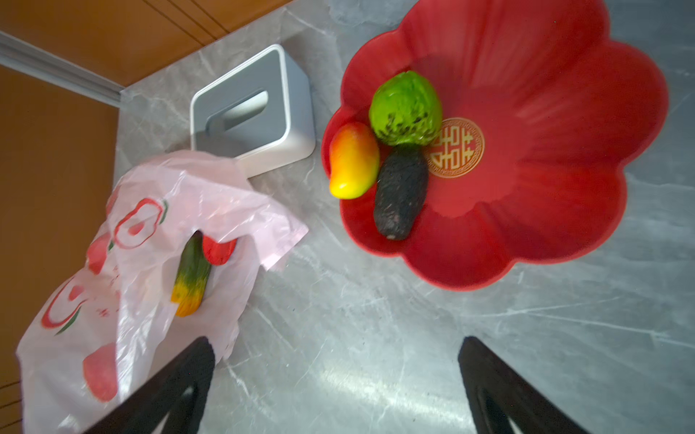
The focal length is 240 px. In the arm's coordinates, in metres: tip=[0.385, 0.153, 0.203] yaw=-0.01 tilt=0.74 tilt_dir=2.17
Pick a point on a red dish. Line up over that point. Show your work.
Red dish: at (556, 97)
Going straight down, the gripper lands at: (417, 280)
Gap right in the picture ~ 0.121 m
Gap up in the picture ~ 0.151 m
Picture right, in the arm's axes = (cos(yaw), sin(yaw)) = (cos(-0.01), sin(-0.01)) = (1.000, -0.010)
Picture up, in the arm's axes = (-sin(yaw), cos(yaw)) = (0.010, 1.000)
Move = gap right * picture right + gap up * picture up = 0.121 * (1.000, -0.010) + 0.151 * (0.010, 1.000) = (0.123, 0.150) m
New position = tip + move = (0.385, 0.153) + (0.123, 0.150) = (0.508, 0.303) m
Length of the move = sqrt(0.123**2 + 0.150**2) = 0.194 m
Already lined up (within 0.02 m)? 0.194 >= 0.02, so no
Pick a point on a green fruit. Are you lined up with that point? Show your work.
Green fruit: at (406, 104)
Going straight down, the gripper lands at: (417, 280)
Gap right in the picture ~ 0.006 m (as if seen from straight overhead; perspective puts the point's pixel left of the landing spot)
Gap up in the picture ~ 0.151 m
Picture right, in the arm's axes = (cos(yaw), sin(yaw)) = (cos(-0.01), sin(-0.01)) = (1.000, -0.010)
Picture up, in the arm's axes = (-sin(yaw), cos(yaw)) = (0.010, 1.000)
Move = gap right * picture right + gap up * picture up = 0.006 * (1.000, -0.010) + 0.151 * (0.010, 1.000) = (0.008, 0.151) m
New position = tip + move = (0.385, 0.153) + (0.008, 0.151) = (0.393, 0.304) m
Length of the move = sqrt(0.008**2 + 0.151**2) = 0.151 m
Lined up (within 0.02 m)? 0.151 >= 0.02, so no
